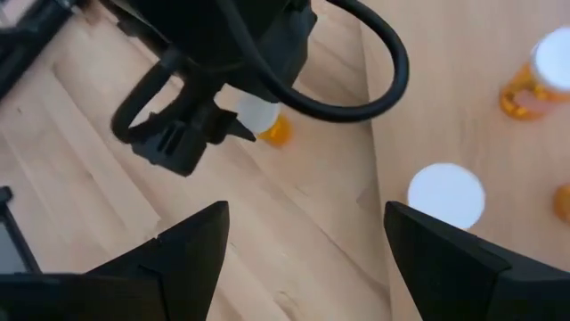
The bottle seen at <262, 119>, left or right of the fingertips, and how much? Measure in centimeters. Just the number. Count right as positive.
-3.0
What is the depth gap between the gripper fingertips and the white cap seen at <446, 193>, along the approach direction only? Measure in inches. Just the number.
2.8
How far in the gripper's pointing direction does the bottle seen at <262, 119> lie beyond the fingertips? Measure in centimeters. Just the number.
17.9
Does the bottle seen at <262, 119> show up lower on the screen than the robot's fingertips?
no
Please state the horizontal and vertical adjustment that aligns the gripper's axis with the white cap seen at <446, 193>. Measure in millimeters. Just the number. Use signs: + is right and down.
(96, 28)
